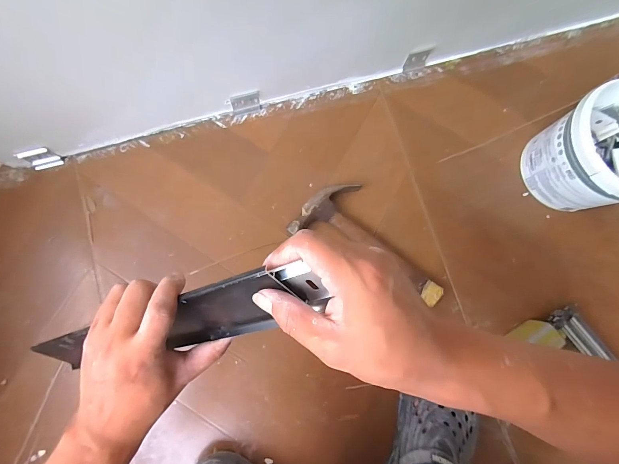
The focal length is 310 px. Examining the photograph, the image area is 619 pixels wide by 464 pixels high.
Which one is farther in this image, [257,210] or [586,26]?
[586,26]

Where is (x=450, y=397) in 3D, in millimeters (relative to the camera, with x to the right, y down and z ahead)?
(87, 102, 197)

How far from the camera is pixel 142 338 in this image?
0.779 ft

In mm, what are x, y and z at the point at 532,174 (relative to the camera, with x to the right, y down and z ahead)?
(414, -108, 588)

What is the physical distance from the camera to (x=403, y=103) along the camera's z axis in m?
0.620

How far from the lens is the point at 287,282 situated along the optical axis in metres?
0.221

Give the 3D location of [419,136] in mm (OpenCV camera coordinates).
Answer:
(216, -188, 619)

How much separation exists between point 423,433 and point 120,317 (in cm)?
44.1

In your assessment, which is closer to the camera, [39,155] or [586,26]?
[39,155]

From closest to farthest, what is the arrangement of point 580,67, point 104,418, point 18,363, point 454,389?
point 454,389, point 104,418, point 18,363, point 580,67

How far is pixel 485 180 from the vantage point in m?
0.605

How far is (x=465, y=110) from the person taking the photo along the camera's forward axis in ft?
2.054

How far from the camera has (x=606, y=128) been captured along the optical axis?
532mm

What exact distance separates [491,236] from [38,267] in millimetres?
820

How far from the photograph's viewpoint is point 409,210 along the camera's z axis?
1.931ft

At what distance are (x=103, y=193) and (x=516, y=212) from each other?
0.776 meters

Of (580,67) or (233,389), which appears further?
(580,67)

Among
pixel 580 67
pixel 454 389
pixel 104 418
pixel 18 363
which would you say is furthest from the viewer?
pixel 580 67

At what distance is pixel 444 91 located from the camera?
627 millimetres

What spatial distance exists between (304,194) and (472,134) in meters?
0.352

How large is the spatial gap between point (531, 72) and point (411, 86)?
9.85 inches

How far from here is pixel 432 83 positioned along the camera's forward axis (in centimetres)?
62.6

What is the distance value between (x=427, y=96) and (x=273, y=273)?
1.863ft
